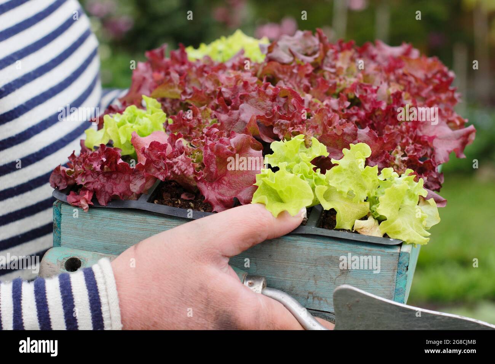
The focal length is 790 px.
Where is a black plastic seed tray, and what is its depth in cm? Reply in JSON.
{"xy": [183, 213], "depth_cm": 63.3}
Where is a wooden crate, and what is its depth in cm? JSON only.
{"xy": [265, 257], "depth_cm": 63.3}
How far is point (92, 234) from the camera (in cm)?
66.2
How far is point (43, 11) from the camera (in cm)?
77.2
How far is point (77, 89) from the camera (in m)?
0.790
